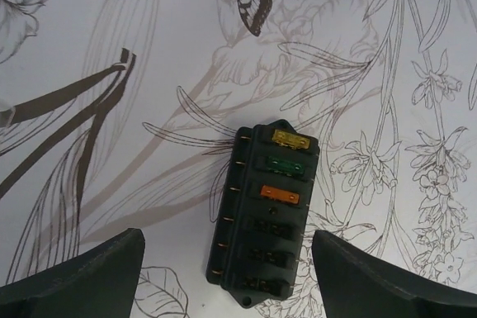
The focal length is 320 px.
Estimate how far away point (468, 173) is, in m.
0.22
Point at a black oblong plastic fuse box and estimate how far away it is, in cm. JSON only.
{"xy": [260, 225], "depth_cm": 17.3}
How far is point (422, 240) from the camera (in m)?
0.21
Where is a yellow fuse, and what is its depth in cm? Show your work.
Location: (282, 138)
Opposite edges: (273, 135), (309, 146)
Span in pixels = sqrt((309 - 273)^2 + (146 - 135)^2) = 38 px
Actual span ≈ 2.0 cm
Depth = focal length * actual span / span in pixels = 320 * 2.0 / 38 = 16.8 cm
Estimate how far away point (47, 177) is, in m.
0.18
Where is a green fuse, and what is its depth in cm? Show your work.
Location: (281, 166)
Opposite edges: (266, 162), (304, 172)
Span in pixels = sqrt((304 - 266)^2 + (172 - 162)^2) = 39 px
Actual span ≈ 2.0 cm
Depth = focal length * actual span / span in pixels = 320 * 2.0 / 39 = 16.4 cm
